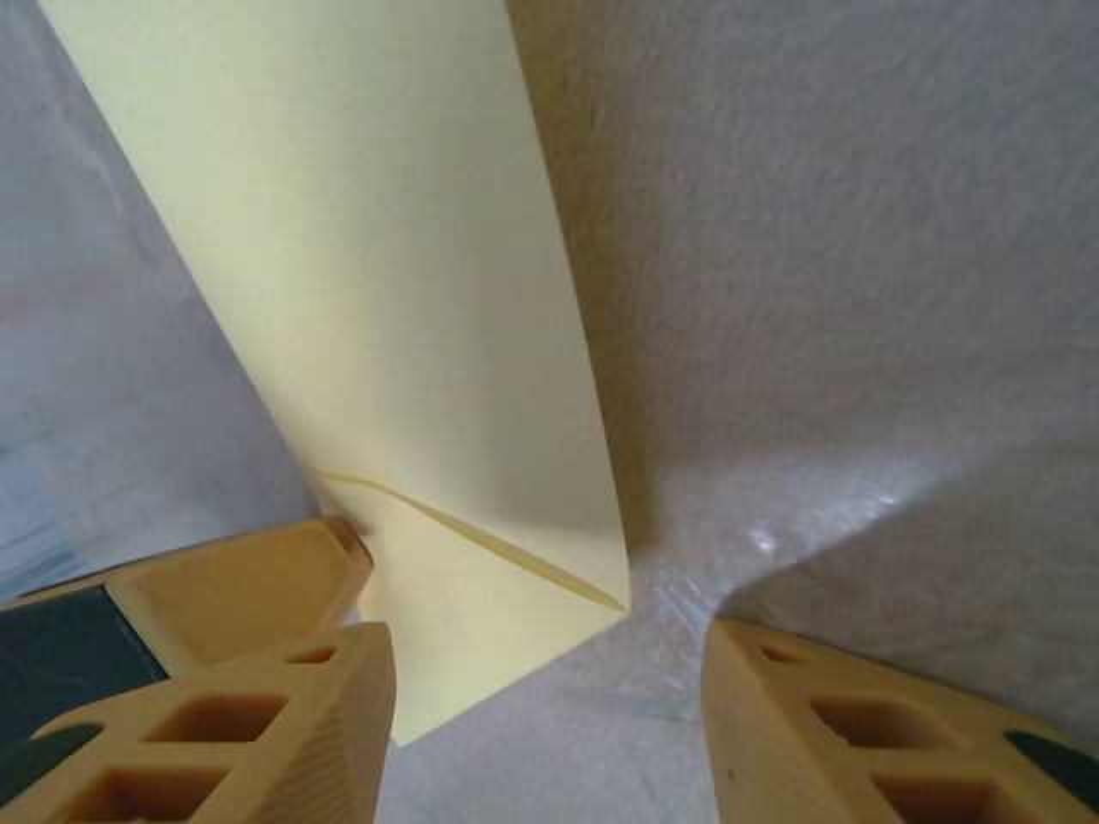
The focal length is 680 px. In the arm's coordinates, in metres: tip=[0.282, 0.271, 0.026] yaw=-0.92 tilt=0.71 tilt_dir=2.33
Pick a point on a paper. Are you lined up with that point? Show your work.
Paper: pixel (333, 155)
Going straight down, the gripper lands at: (606, 598)
Gap right in the image ~ -0.049 m
Gap up in the image ~ 0.058 m
Image right, in the arm's axes = (cos(yaw), sin(yaw)) = (cos(-0.92), sin(-0.92)) = (0.606, -0.796)
Image up, in the arm's axes = (-sin(yaw), cos(yaw)) = (0.796, 0.606)
Move = gap right * image right + gap up * image up = -0.049 * (0.606, -0.796) + 0.058 * (0.796, 0.606) = (0.016, 0.074) m
Target = tip + move = (0.282, 0.271) + (0.016, 0.074) = (0.298, 0.345) m
Length of the move = sqrt(0.016**2 + 0.074**2) = 0.076 m
Lined up (within 0.02 m)? 0.076 >= 0.02, so no
